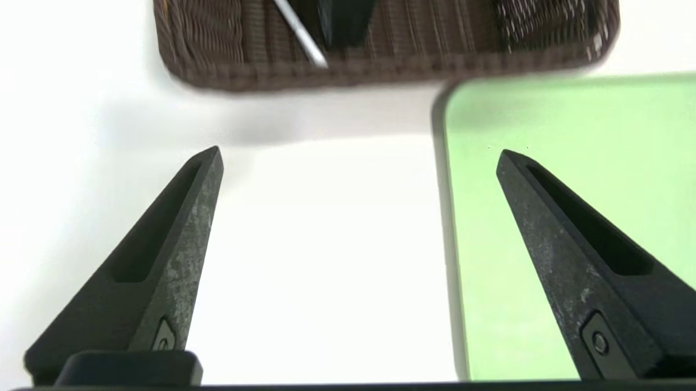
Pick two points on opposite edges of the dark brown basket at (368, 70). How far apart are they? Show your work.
Actual size ≈ 29.4 cm
Edge pixels: (155, 22), (618, 22)
Apparent size = 618 − 155 = 463 px
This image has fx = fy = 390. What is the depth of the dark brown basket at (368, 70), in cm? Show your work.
Depth = focal length × actual size ÷ apparent size = 390 × 29.4 ÷ 463 = 24.8 cm
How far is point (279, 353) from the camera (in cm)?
30.6
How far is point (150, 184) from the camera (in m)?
0.334
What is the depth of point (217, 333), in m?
0.309
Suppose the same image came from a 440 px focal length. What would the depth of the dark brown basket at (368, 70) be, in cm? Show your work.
Depth = focal length × actual size ÷ apparent size = 440 × 29.4 ÷ 463 = 27.9 cm
